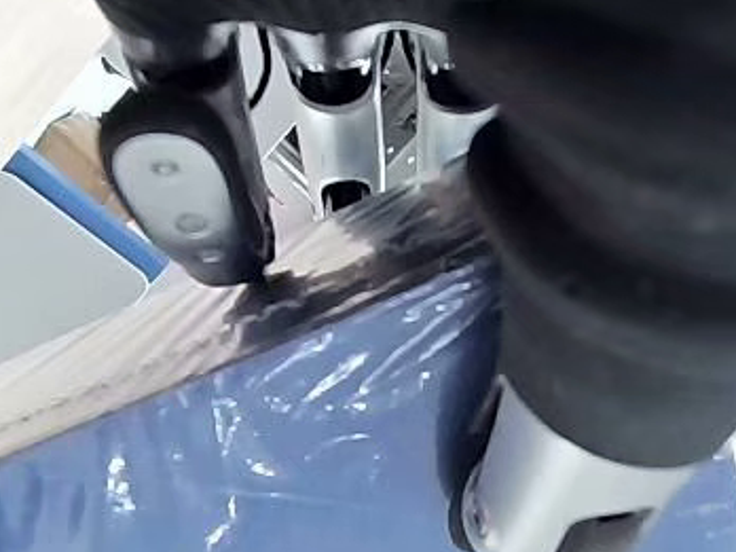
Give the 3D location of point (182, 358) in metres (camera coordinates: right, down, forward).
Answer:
(-0.028, 0.013, 0.101)

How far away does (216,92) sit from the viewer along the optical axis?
0.091 metres

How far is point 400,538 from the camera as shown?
9.6 centimetres

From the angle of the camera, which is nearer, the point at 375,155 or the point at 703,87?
the point at 703,87

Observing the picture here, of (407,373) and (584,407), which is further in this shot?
(407,373)

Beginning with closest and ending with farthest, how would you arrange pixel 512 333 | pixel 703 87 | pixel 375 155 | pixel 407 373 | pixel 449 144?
1. pixel 703 87
2. pixel 512 333
3. pixel 407 373
4. pixel 449 144
5. pixel 375 155

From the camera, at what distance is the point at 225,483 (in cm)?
9.4

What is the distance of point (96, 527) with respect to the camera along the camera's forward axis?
0.096 m

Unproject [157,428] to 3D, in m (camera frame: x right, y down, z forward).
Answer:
(-0.030, 0.022, 0.093)

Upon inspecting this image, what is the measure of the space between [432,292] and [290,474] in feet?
0.113

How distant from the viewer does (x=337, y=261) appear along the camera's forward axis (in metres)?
0.112

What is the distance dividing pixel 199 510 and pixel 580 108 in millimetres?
78

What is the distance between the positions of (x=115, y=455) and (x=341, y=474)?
0.033 meters

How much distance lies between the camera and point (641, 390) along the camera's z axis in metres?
0.061

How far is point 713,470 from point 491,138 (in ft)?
0.227

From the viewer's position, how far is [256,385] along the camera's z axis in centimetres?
9.1

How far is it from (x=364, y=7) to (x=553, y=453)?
0.167ft

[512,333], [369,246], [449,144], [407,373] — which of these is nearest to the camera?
[512,333]

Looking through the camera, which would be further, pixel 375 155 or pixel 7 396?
pixel 375 155

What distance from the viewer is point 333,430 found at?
9.2 cm

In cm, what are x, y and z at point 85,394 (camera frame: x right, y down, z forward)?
(-4.5, 1.9, 10.5)

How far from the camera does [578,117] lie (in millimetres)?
51
